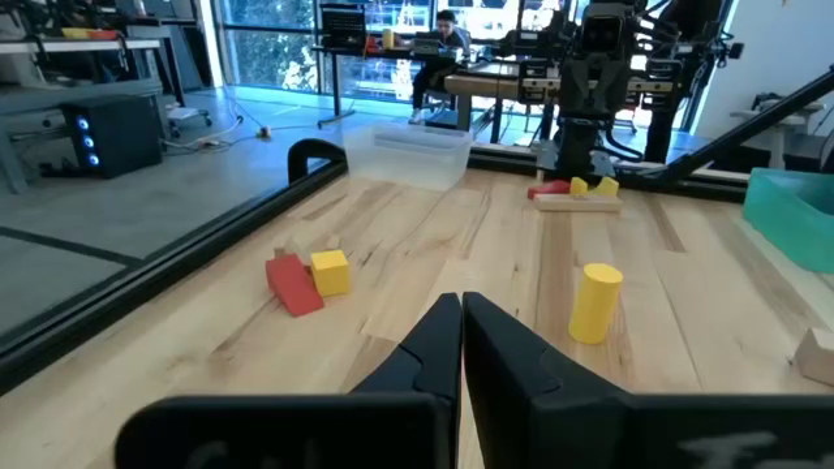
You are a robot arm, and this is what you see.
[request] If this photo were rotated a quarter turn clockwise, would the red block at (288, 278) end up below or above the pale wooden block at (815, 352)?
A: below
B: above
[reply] B
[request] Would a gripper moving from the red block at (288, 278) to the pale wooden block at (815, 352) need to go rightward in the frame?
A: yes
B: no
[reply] A
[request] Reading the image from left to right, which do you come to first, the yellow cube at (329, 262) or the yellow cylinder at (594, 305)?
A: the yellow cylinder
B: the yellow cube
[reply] B
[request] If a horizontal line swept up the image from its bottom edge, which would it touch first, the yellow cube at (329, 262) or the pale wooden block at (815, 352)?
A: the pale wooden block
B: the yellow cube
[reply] A
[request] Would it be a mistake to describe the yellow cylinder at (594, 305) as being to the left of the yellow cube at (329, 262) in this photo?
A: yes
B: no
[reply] A
